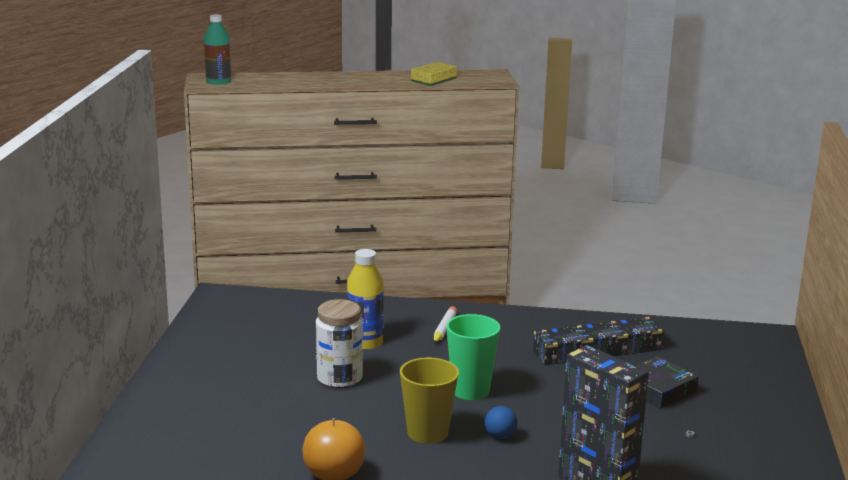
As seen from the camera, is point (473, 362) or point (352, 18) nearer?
point (473, 362)

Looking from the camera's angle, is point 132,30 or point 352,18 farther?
point 352,18

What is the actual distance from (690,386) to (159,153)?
380.3cm

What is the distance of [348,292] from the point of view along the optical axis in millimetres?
1876

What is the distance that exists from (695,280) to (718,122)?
1163 mm

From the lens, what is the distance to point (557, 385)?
1802 millimetres

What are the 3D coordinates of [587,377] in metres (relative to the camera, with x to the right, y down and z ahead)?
(0.195, 0.164, 1.500)

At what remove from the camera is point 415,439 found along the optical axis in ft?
5.43

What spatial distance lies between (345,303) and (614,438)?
18.26 inches

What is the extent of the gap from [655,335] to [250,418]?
0.62 meters

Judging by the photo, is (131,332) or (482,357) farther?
(131,332)

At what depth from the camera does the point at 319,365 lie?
1779 millimetres

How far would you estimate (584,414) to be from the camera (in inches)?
59.83

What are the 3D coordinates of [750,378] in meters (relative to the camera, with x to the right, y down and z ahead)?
(0.474, 0.201, 1.832)

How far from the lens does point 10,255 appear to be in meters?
1.52

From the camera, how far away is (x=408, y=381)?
5.298ft

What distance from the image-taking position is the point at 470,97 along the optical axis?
3.38 meters
